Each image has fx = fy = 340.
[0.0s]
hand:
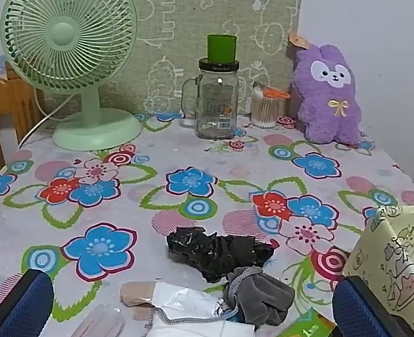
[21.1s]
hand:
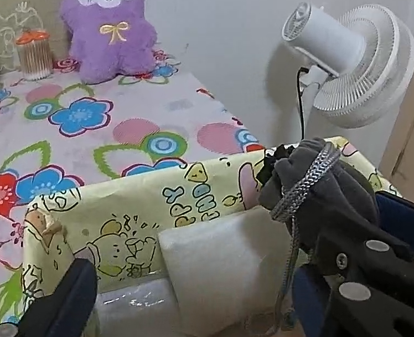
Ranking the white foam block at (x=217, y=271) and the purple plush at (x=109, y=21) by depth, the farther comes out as the purple plush.
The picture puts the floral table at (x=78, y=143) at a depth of 359 mm.
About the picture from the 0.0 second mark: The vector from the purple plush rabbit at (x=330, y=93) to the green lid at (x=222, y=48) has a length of 229 mm.
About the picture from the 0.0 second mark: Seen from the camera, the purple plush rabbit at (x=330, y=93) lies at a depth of 620 mm.
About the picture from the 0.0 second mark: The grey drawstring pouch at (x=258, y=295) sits 261 mm from the camera.
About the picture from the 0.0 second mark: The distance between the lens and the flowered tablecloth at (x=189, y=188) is 477 mm.
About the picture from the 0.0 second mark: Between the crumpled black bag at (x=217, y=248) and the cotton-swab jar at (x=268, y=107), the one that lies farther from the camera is the cotton-swab jar.
